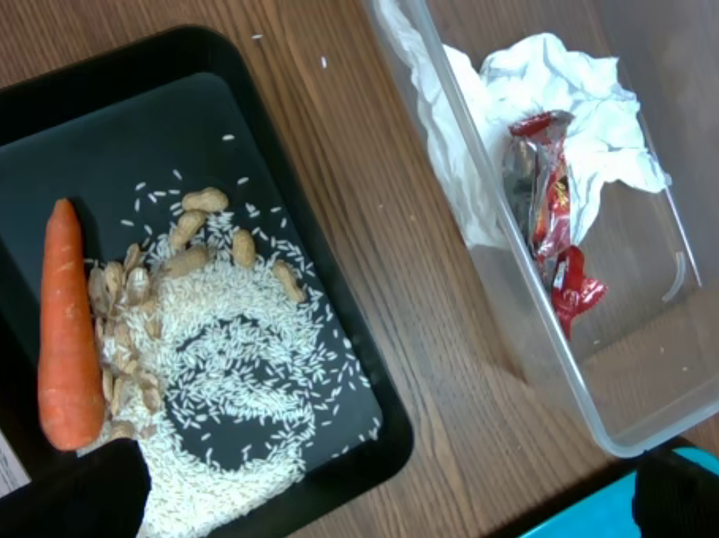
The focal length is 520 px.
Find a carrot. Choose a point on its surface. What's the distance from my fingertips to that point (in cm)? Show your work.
Where the fingertips would meet: pixel (388, 468), depth ≈ 9.5 cm
Carrot: pixel (72, 405), depth ≈ 26.8 cm
Ahead = object depth - fingertip depth = 26.8 - 9.5 = 17.3 cm
Right of the fingertips ≈ -16.8 cm
Down from the fingertips ≈ 2.9 cm
Distance = √(ahead² + right² + down²) = √(17.3² + (-16.8)² + 2.9²) = 24.3 cm
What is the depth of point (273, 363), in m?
0.316
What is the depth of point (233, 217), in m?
0.307
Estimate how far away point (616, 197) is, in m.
0.371
